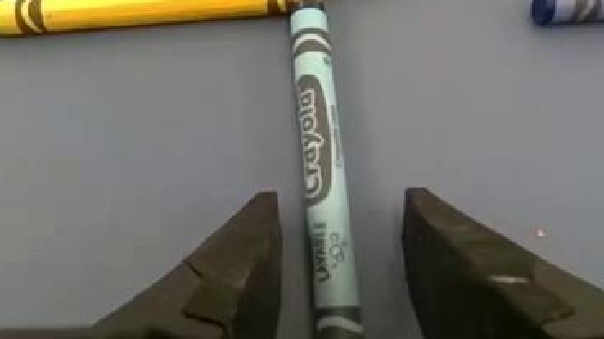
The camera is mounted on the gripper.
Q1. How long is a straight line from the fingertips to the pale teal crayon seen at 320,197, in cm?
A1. 0.7

